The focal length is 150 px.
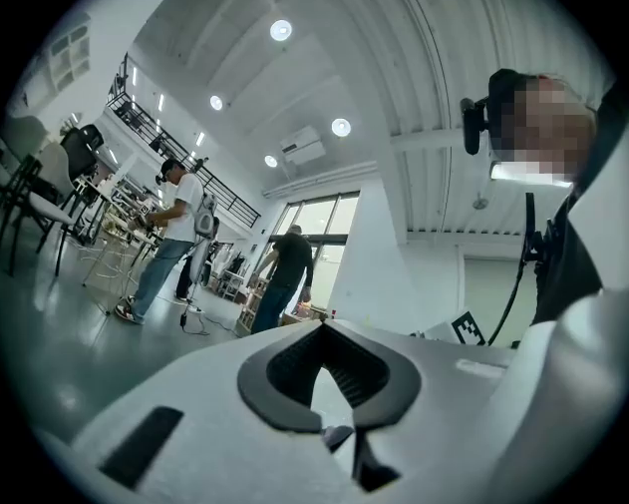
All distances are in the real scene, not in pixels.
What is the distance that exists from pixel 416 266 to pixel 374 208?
1.81 m

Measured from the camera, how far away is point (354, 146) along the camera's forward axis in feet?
13.03

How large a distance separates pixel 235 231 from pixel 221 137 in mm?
3963

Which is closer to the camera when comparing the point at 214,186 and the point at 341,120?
the point at 341,120

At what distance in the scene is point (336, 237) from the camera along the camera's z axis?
13.205 ft

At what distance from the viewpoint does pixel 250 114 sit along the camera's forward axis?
13.135 ft

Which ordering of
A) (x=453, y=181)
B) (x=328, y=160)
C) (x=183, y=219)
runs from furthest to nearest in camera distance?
(x=328, y=160)
(x=453, y=181)
(x=183, y=219)

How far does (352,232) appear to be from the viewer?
11.667ft

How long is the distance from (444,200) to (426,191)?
310 mm

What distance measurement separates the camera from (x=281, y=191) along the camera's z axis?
6062 millimetres

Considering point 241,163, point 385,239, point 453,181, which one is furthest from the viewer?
point 241,163

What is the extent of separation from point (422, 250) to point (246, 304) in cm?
341.1

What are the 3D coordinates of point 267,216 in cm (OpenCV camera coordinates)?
(-204.4, -155.7, 631.1)

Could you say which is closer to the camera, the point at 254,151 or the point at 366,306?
the point at 366,306

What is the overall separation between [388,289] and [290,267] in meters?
1.87

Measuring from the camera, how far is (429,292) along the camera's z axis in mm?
2107

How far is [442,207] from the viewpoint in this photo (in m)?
1.81

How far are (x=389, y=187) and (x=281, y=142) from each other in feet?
14.54

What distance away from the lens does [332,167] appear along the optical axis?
4.95m

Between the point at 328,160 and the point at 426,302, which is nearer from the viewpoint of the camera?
the point at 426,302

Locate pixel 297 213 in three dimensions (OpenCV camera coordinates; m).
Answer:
(-0.657, -1.502, 5.680)

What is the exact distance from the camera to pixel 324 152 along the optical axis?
4313 millimetres

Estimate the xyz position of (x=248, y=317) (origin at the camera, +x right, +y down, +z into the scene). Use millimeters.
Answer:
(-1106, 1109, 2324)
